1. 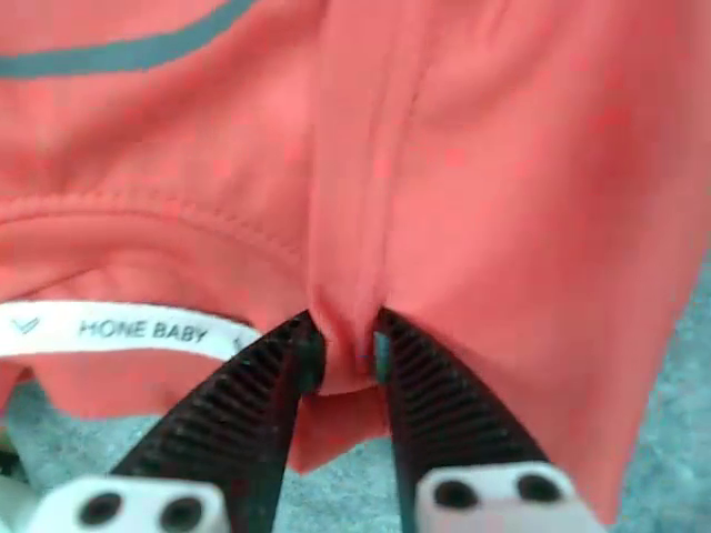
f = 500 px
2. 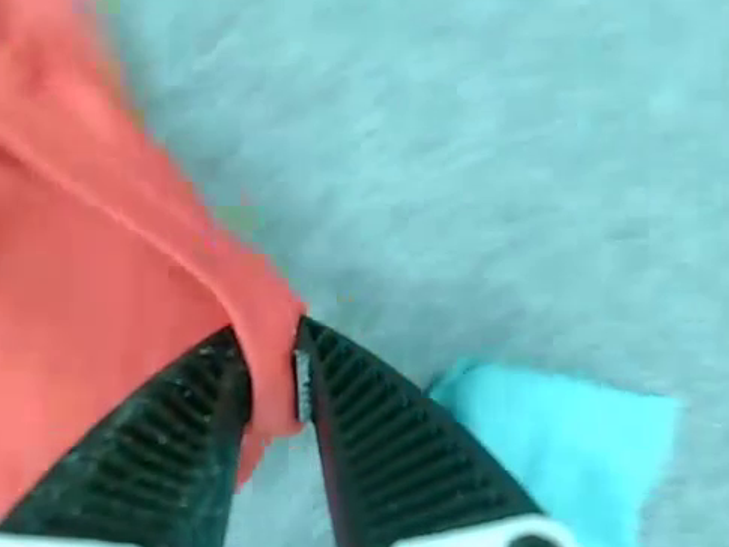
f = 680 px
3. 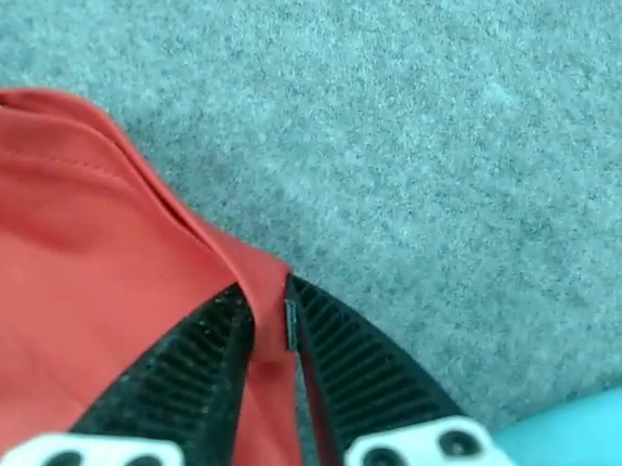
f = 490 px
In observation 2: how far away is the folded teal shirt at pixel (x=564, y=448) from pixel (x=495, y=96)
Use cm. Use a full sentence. The direct distance between pixel (x=495, y=96) and the folded teal shirt at pixel (x=564, y=448) works out to 13.8 centimetres.
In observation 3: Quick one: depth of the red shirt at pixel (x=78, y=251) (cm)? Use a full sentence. The red shirt at pixel (x=78, y=251) sits 14.6 centimetres from the camera.
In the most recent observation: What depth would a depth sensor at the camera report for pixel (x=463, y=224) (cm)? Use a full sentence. The estimated depth of pixel (x=463, y=224) from the camera is 18.8 centimetres.
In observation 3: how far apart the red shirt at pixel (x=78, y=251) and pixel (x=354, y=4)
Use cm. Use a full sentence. A string stretched from the red shirt at pixel (x=78, y=251) to pixel (x=354, y=4) would measure 13.1 centimetres.
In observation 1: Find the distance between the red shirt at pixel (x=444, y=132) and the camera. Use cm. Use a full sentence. The red shirt at pixel (x=444, y=132) lies at roughly 10.9 centimetres from the camera.
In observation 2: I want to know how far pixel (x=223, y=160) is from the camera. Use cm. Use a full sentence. From where the picture was taken, pixel (x=223, y=160) is about 22.5 centimetres away.
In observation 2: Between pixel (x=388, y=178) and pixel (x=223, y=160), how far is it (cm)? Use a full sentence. The direct distance between pixel (x=223, y=160) and pixel (x=388, y=178) works out to 6.2 centimetres.
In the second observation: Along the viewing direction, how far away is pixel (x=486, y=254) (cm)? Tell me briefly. Looking through the camera, pixel (x=486, y=254) is about 27.4 centimetres away.
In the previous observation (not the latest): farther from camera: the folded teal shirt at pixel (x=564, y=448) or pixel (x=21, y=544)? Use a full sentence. For the folded teal shirt at pixel (x=564, y=448) versus pixel (x=21, y=544), the deeper object is the folded teal shirt at pixel (x=564, y=448).
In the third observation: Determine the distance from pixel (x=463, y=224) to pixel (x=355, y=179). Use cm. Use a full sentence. A straight line from pixel (x=463, y=224) to pixel (x=355, y=179) would be 4.6 centimetres long.
